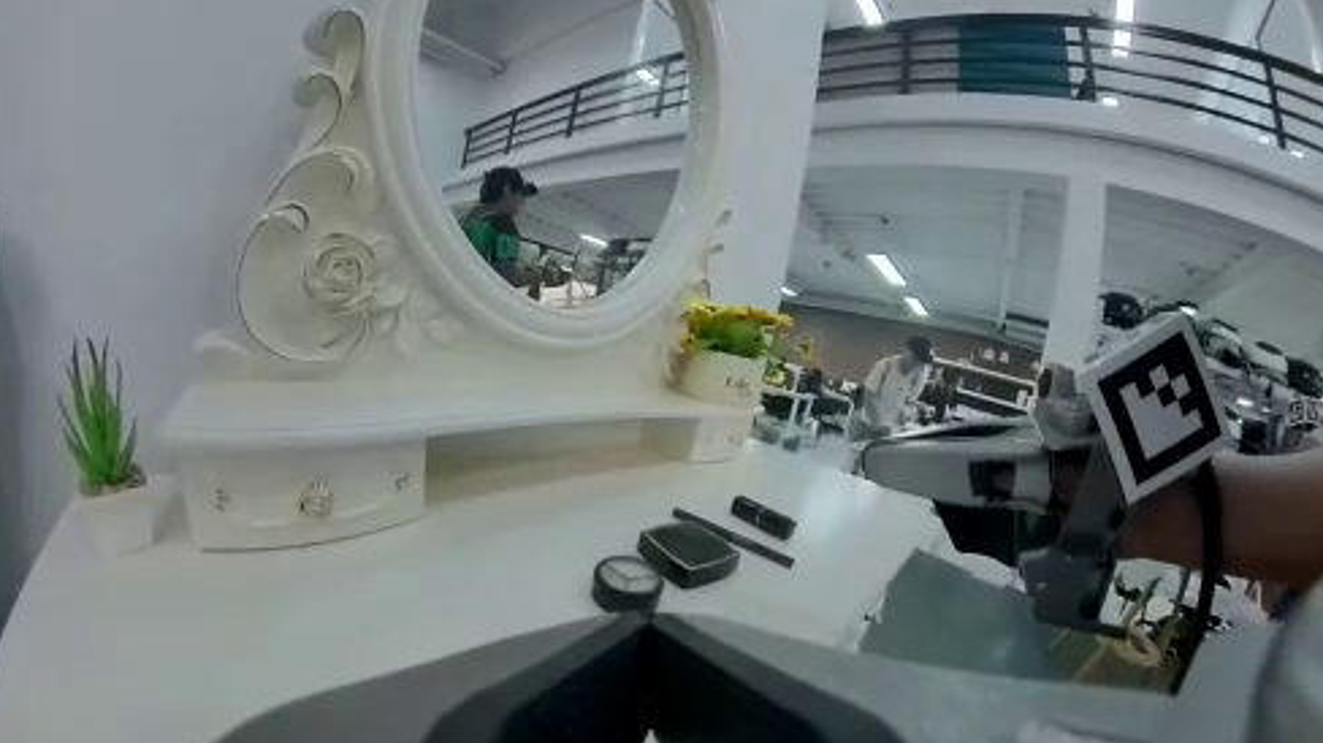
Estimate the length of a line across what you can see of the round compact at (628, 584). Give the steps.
Real size ~ 4.8 cm
Edges: (592, 582), (662, 587)
Size in the image = sqrt((662 - 592)**2 + (587 - 582)**2) = 70 px
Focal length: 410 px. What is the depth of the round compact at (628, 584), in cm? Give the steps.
Depth = focal length * real size / size in the image = 410 * 4.8 / 70 = 28.1 cm
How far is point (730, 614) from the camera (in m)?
0.278
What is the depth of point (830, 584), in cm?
34.1
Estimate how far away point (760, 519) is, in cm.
43.0
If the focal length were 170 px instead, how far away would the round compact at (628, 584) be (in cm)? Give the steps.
Depth = focal length * real size / size in the image = 170 * 4.8 / 70 = 11.7 cm
